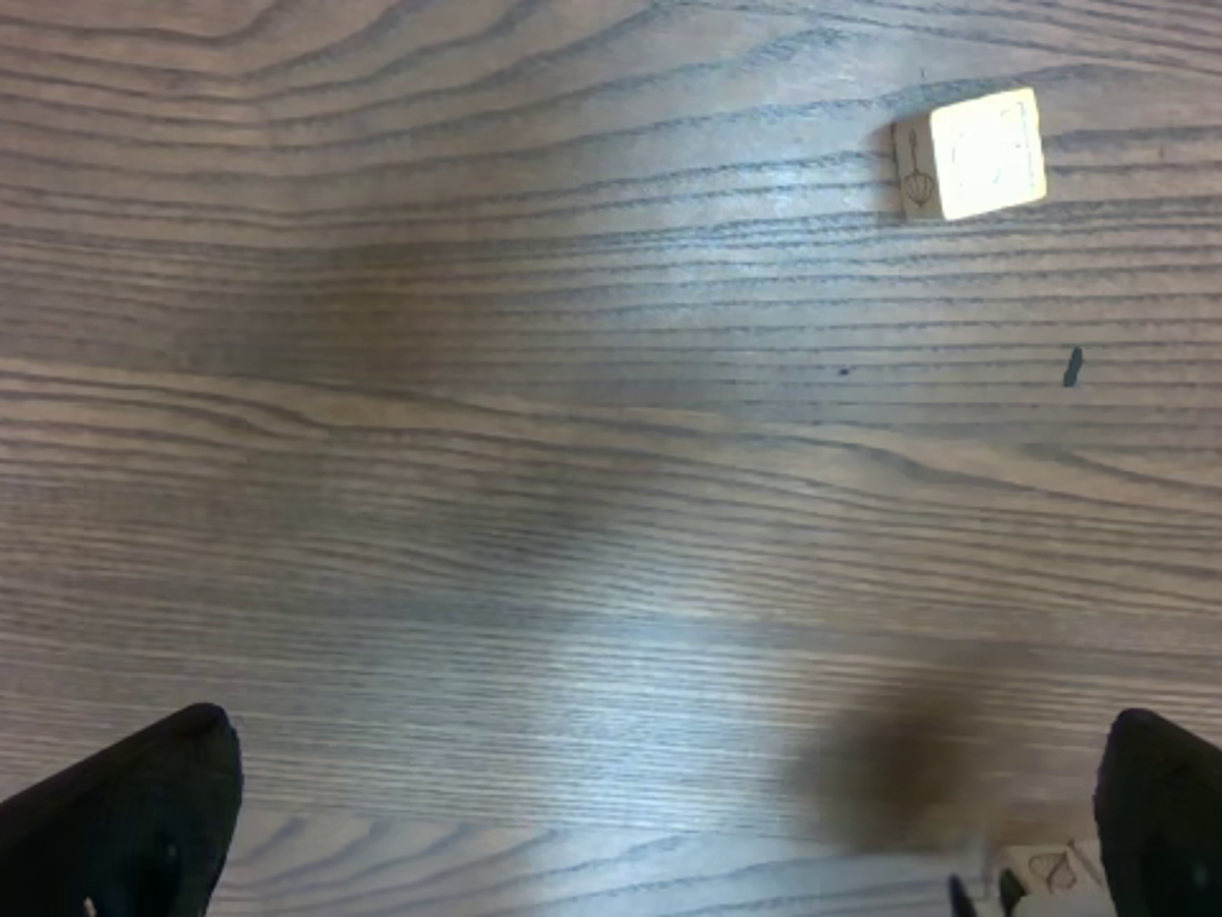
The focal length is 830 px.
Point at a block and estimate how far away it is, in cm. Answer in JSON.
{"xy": [968, 149], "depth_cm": 22.4}
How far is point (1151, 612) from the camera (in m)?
0.301
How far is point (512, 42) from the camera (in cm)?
23.8
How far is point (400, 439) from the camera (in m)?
0.267
